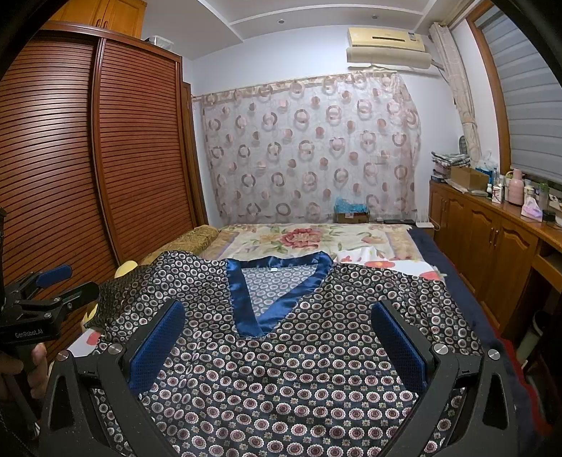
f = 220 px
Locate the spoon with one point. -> I don't see the spoon anywhere in the frame.
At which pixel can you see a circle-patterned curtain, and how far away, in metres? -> x=308, y=151, 1.971 meters
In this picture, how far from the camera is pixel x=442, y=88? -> 1.407 meters.
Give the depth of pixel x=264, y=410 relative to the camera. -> About 0.174 meters from the camera.
